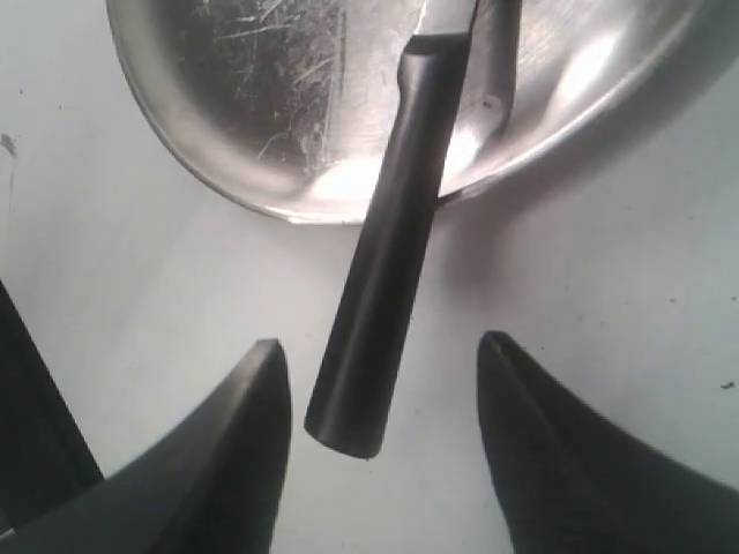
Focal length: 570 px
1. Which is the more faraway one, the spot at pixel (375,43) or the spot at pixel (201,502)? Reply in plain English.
When the spot at pixel (375,43) and the spot at pixel (201,502) are compared by camera distance, the farther is the spot at pixel (375,43).
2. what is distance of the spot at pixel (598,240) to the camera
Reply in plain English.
Measured from the camera, the spot at pixel (598,240) is 5.9 inches away.
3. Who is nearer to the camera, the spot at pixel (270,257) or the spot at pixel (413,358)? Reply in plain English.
In the comparison between the spot at pixel (270,257) and the spot at pixel (413,358), the closer to the camera is the spot at pixel (413,358).
